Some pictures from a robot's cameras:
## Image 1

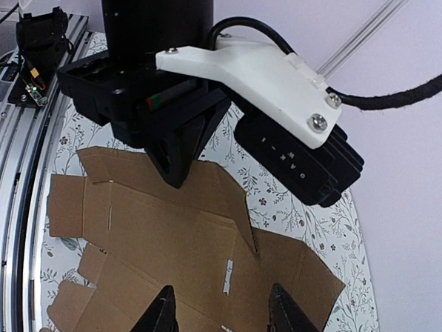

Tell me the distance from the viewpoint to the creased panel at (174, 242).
Approximately 0.212 meters
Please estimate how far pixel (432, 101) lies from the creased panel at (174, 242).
Approximately 0.643 meters
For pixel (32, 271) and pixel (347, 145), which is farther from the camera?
Pixel (32, 271)
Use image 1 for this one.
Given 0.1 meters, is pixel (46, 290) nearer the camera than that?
No
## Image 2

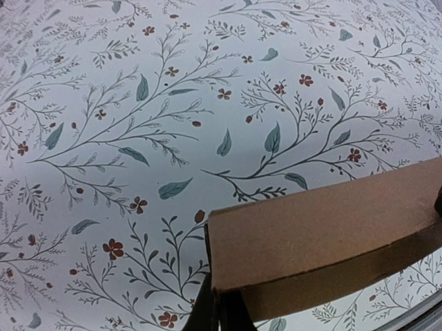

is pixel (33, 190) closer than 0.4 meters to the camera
Yes
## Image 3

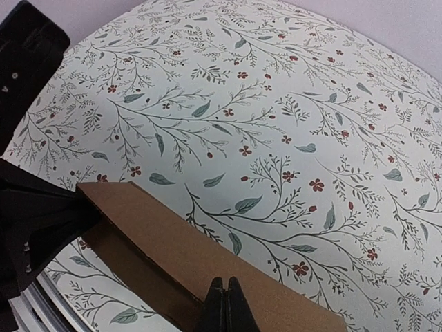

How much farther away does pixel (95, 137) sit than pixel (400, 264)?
Approximately 0.091 meters
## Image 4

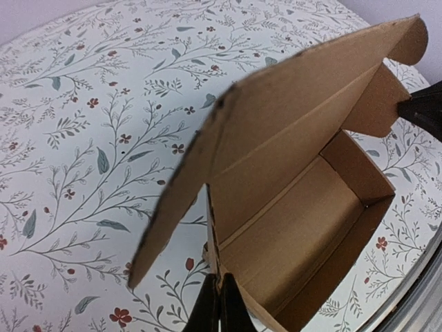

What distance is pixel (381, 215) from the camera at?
Approximately 0.194 meters
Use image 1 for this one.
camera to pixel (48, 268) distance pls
Approximately 0.266 meters
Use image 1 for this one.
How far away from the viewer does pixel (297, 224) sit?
Approximately 0.501 meters
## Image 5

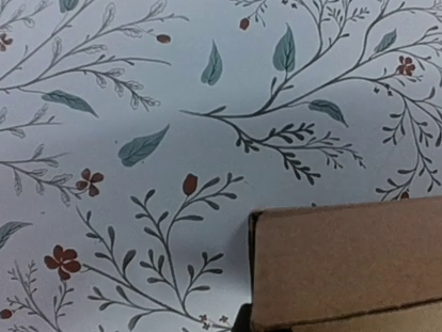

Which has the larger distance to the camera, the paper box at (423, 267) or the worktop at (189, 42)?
The worktop
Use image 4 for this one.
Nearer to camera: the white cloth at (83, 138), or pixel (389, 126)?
Pixel (389, 126)
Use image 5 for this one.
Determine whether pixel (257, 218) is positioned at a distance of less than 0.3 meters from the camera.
Yes
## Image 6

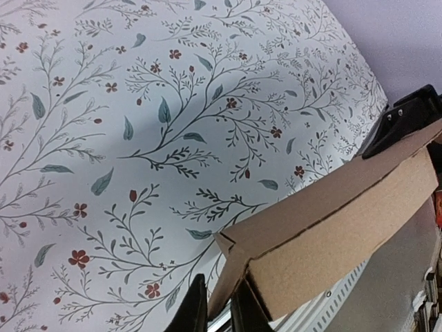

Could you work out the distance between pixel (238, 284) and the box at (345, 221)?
Approximately 0.078 meters
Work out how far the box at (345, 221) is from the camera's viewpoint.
Approximately 0.122 meters
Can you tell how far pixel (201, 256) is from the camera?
Approximately 0.231 meters
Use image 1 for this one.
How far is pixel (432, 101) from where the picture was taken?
Approximately 0.449 meters
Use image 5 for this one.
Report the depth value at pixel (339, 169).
Approximately 0.206 meters
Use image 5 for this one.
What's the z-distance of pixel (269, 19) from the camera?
Approximately 0.210 meters
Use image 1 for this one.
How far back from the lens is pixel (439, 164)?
Approximately 0.429 meters
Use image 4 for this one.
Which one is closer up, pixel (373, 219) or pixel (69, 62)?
Pixel (373, 219)
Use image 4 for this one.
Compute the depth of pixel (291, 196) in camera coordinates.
Approximately 0.232 meters
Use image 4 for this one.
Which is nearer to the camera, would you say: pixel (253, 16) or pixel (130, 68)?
Pixel (130, 68)
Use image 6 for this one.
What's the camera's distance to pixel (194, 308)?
Approximately 0.065 meters
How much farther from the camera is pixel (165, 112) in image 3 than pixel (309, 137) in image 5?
0.104 meters
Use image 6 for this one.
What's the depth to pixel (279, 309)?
Approximately 0.110 meters
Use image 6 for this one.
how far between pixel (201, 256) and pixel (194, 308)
Approximately 0.175 meters
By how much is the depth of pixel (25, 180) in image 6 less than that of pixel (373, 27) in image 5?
0.046 meters
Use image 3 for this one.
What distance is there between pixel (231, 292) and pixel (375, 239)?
Approximately 0.227 meters
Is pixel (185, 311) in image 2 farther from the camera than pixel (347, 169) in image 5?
No
